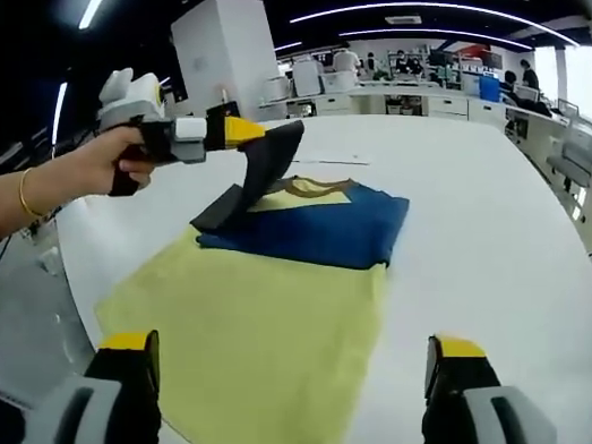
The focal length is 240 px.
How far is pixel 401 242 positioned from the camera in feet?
0.92

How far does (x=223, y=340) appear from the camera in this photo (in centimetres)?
20.8

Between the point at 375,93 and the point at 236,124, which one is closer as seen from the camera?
the point at 236,124

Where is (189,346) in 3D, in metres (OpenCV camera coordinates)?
(-0.109, 0.128, 0.205)

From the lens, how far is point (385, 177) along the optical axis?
17.10 inches

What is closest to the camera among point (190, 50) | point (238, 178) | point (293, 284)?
point (293, 284)

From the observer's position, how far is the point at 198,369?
18.1 centimetres

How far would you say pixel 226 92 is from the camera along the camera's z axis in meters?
2.32

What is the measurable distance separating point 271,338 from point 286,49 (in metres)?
6.88

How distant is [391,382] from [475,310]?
11.3 centimetres

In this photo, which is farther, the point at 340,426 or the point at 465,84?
the point at 465,84

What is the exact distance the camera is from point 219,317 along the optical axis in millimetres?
233

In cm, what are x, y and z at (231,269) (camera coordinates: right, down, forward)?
(-8.3, 6.1, 29.6)

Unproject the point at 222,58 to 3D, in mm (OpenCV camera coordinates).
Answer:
(-790, -1803, 2082)

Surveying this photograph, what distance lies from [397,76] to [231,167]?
4906 mm

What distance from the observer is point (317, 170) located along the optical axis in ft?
1.70

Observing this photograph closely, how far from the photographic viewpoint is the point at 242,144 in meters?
0.24

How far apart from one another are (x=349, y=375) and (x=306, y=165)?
465 mm

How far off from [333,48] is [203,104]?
4.35 m

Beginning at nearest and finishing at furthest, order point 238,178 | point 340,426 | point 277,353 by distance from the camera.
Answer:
point 340,426
point 277,353
point 238,178

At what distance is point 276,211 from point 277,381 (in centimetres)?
26.9

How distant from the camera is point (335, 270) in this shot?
264 mm

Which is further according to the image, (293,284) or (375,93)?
(375,93)
